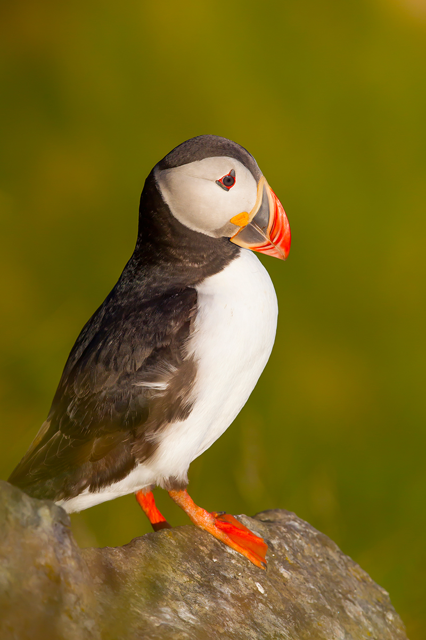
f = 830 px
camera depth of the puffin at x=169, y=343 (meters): 0.42
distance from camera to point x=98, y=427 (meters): 0.42
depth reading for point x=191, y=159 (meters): 0.42
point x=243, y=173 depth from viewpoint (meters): 0.42
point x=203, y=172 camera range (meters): 0.42
